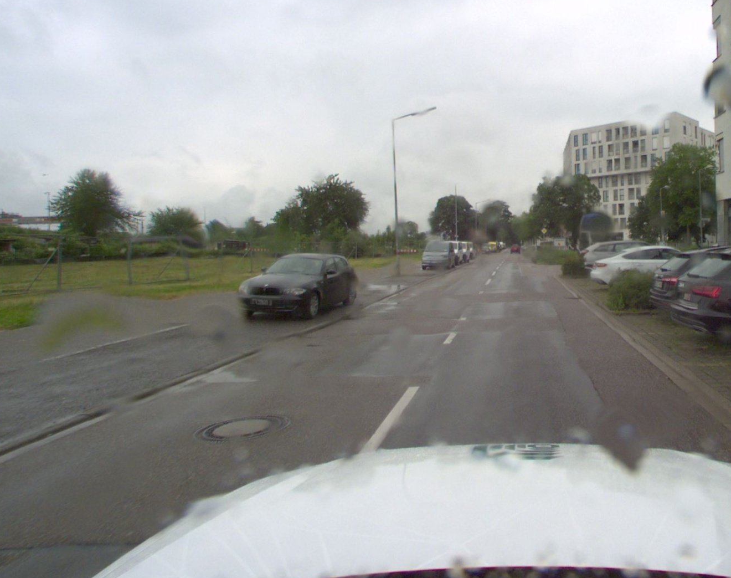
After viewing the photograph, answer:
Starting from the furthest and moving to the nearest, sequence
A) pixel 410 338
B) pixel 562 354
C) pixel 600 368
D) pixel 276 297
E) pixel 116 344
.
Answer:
pixel 276 297 → pixel 116 344 → pixel 410 338 → pixel 562 354 → pixel 600 368

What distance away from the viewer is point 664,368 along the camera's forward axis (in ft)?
20.0

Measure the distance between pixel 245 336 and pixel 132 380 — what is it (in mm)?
3020

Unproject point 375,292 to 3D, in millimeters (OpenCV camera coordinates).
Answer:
(516, 112, 18457)

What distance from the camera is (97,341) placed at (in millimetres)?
10146

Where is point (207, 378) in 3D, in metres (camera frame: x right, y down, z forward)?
(-1.80, 1.06, 7.50)

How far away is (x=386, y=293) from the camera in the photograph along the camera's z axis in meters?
17.8

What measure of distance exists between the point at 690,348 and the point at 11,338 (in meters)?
10.6

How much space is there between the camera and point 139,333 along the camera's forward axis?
35.0 ft

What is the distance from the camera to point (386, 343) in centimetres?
885

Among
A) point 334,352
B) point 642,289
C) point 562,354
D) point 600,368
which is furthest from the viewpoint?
point 642,289

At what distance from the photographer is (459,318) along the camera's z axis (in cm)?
1139

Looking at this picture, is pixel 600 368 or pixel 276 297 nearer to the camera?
pixel 600 368

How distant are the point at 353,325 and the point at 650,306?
6.50 meters

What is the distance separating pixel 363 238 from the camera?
66529 mm

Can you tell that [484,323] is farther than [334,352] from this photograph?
Yes

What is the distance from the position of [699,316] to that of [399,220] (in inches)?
905

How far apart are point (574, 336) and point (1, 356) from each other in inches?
327

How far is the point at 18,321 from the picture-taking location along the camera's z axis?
12.8 m

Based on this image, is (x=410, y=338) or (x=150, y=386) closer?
(x=150, y=386)

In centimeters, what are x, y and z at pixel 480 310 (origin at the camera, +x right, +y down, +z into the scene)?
(275, 52, 1246)

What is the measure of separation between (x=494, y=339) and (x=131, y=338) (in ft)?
19.5

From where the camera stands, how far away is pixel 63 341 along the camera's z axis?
10.3 metres
